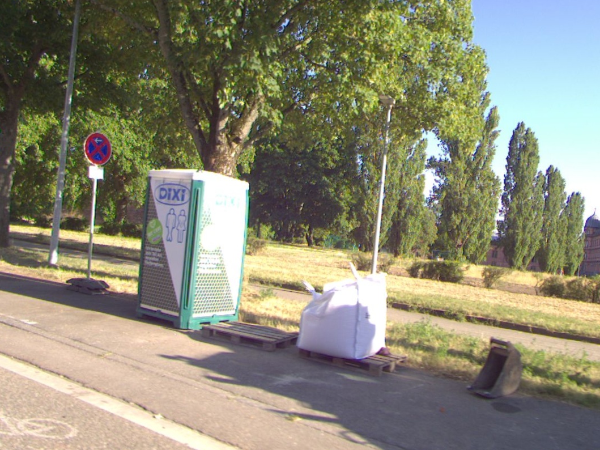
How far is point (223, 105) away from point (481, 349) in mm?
5735

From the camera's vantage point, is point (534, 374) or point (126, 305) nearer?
point (534, 374)

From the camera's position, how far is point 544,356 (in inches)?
306

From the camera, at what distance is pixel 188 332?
8.24 meters

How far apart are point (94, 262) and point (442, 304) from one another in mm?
9416

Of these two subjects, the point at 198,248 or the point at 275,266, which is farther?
the point at 275,266

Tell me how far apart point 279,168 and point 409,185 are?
1409 centimetres

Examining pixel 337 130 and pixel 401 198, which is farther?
pixel 401 198

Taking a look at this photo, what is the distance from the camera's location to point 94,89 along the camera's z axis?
1911cm

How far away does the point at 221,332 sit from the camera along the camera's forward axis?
7832 mm

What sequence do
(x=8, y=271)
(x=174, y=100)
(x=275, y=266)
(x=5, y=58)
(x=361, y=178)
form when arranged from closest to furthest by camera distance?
(x=174, y=100) < (x=8, y=271) < (x=5, y=58) < (x=275, y=266) < (x=361, y=178)

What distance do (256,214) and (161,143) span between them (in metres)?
49.8

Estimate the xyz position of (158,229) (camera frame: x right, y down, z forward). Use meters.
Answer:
(-2.12, 0.07, 8.69)

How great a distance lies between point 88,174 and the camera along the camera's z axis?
29.8 meters

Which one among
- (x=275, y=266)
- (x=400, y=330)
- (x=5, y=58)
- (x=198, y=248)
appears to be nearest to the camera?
(x=198, y=248)

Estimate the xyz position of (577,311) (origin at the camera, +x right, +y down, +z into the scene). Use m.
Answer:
(7.13, 2.12, 13.75)

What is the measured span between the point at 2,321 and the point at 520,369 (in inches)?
269

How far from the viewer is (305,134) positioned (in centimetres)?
1664

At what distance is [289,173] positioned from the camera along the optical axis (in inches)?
2366

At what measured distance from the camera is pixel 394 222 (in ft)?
201

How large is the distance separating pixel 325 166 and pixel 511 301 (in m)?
50.9

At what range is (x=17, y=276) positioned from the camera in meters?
12.7

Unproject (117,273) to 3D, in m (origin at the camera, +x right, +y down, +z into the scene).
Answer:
(-4.25, 1.10, 13.49)
